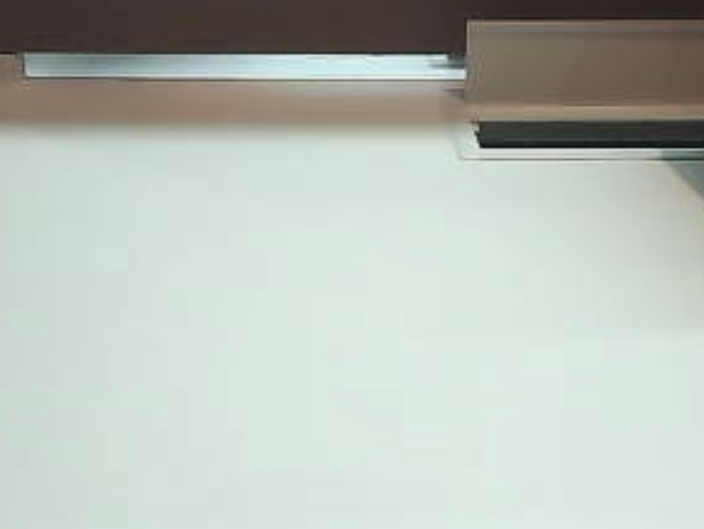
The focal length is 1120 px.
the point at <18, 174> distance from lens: 632 millimeters.
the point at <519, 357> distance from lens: 460 millimeters.
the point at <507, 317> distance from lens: 490 millimeters.
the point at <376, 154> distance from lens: 663 millimeters.
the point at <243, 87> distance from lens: 778 millimeters.
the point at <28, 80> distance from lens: 785 millimeters.
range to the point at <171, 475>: 390 millimeters.
